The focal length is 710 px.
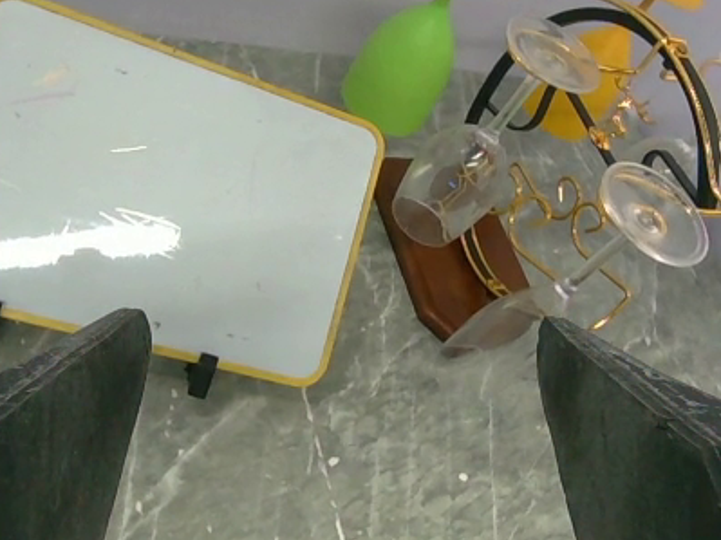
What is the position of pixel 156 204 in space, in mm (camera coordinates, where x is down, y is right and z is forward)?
(-46, -144, 494)

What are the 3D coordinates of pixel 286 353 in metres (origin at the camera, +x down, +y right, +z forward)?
(0.062, -0.055, 0.531)

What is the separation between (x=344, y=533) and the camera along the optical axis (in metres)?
0.513

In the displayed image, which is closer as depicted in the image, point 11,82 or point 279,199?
point 11,82

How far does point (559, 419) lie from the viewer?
0.136m

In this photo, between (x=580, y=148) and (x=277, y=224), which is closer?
(x=277, y=224)

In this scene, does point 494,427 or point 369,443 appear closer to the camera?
point 369,443

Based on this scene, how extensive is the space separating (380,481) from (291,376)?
0.105 m

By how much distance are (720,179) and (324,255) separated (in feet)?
0.916

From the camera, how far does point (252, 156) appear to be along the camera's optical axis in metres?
0.518

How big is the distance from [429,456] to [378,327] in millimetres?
116

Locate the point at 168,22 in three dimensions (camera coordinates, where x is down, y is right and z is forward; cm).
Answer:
(-24.8, -19.2, 69.5)

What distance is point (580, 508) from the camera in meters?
0.122

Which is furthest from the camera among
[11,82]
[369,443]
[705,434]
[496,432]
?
[496,432]

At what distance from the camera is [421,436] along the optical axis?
22.90 inches

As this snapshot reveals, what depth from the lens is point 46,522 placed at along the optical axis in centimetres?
10.1

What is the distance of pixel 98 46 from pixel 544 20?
0.302m

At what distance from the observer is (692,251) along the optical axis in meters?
0.385

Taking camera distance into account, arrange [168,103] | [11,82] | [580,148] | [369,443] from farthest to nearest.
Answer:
[580,148] → [369,443] → [168,103] → [11,82]

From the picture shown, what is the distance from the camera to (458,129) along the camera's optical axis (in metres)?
0.523

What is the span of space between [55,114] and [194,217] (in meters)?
0.116

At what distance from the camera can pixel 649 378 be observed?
11.0 cm

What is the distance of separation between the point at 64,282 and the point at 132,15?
328 mm
